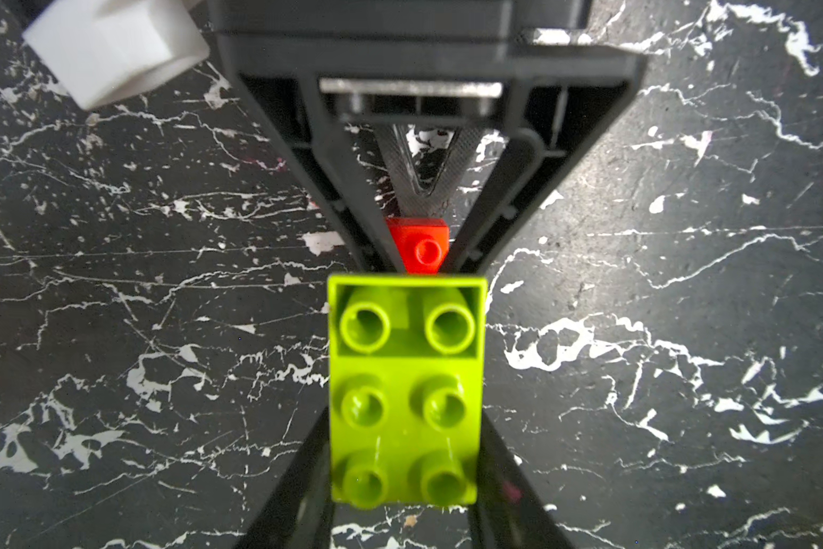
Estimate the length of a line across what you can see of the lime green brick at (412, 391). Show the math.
True size ≈ 3.3 cm
Edge pixels: (330, 391), (481, 391)
Size in pixels = 481 − 330 = 151 px
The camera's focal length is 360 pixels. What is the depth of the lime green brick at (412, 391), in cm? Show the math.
Distance = focal length × true size ÷ size in pixels = 360 × 3.3 ÷ 151 = 7.9 cm
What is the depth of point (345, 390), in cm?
7.6
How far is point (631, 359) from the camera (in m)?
0.178
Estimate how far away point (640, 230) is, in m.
0.166
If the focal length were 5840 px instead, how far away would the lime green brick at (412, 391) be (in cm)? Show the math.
Distance = focal length × true size ÷ size in pixels = 5840 × 3.3 ÷ 151 = 127.6 cm
